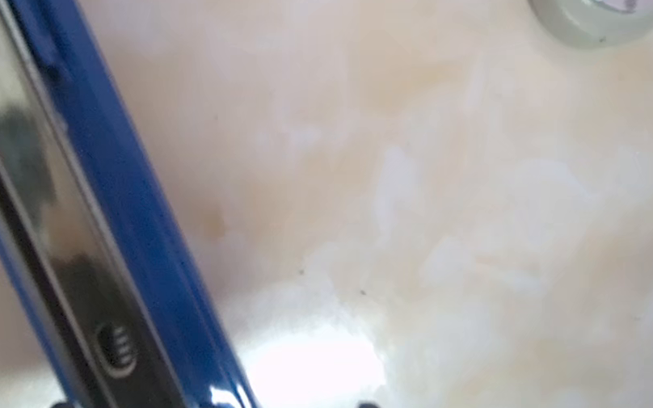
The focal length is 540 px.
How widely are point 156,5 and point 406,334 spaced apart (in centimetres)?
9.4

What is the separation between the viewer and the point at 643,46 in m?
0.150

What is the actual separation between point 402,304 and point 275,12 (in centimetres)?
7.3

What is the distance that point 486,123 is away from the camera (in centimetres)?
14.0

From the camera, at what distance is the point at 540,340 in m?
0.159

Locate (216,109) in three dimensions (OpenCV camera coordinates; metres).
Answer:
(-0.025, -0.019, 0.116)

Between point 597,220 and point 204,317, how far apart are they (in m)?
0.103

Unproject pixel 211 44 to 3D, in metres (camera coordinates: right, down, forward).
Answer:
(-0.025, -0.032, 0.112)

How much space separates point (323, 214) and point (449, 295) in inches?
1.52

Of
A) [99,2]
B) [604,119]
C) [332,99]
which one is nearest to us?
[99,2]

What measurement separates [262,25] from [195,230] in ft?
0.148

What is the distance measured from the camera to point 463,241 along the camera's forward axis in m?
0.145

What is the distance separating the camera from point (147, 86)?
4.30 inches

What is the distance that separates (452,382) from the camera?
152 millimetres

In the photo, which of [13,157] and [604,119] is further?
[604,119]

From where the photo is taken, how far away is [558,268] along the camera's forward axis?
15.6 centimetres

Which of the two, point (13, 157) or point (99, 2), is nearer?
point (13, 157)

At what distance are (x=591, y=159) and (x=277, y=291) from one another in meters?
0.085

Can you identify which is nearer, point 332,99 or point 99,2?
point 99,2

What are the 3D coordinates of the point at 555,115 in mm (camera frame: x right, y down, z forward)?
(54, -21, 146)

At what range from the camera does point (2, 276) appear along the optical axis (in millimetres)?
107

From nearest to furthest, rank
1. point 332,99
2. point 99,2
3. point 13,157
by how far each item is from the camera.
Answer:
point 13,157 → point 99,2 → point 332,99

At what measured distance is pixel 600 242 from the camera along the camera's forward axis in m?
0.159
